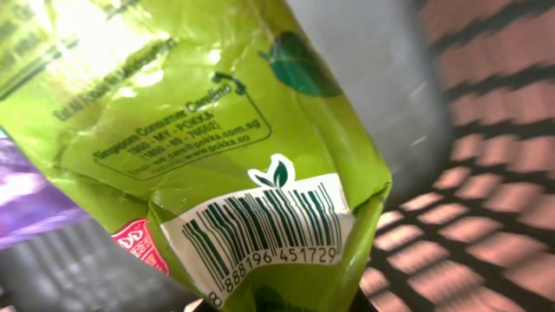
* **pixel (438,124) z-depth:** 8.6 inches
* **viewer distance to pixel (455,261):** 6.1 inches
* **distance pixel (513,68) to pixel (447,186):** 3.6 inches
* **nearer item, pixel (457,22) vs pixel (447,186):** pixel (457,22)
* **pixel (421,296) camera distance:** 5.8 inches
* **pixel (438,124) / pixel (421,296) distance:** 5.2 inches
* **pixel (509,239) / pixel (457,22) distance:** 5.3 inches
